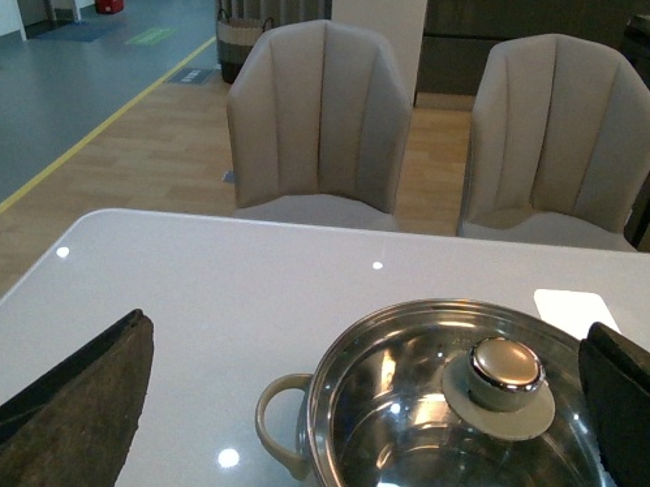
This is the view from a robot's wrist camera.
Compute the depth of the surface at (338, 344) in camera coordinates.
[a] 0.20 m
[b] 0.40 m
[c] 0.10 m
b
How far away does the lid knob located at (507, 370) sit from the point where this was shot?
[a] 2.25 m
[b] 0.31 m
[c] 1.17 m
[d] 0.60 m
b
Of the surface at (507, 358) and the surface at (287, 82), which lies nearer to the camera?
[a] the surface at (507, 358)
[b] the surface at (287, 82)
a
